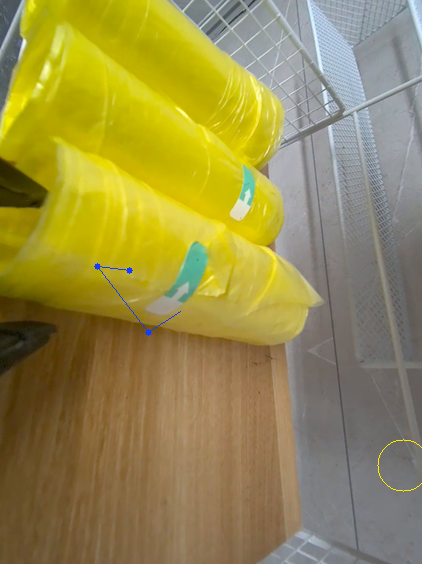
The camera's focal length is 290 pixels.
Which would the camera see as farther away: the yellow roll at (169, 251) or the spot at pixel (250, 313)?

spot at pixel (250, 313)

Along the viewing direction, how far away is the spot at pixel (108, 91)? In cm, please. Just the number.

9.1

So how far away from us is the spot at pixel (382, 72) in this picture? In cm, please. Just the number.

37.3

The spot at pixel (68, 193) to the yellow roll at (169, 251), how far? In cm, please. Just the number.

3.2

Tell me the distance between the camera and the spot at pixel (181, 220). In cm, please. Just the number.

9.7

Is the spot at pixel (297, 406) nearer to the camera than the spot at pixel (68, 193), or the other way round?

spot at pixel (68, 193)

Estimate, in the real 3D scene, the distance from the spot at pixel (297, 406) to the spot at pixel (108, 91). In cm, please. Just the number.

36.5

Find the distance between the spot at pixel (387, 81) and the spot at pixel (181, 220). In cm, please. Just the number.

42.4

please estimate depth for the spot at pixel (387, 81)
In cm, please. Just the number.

36.7

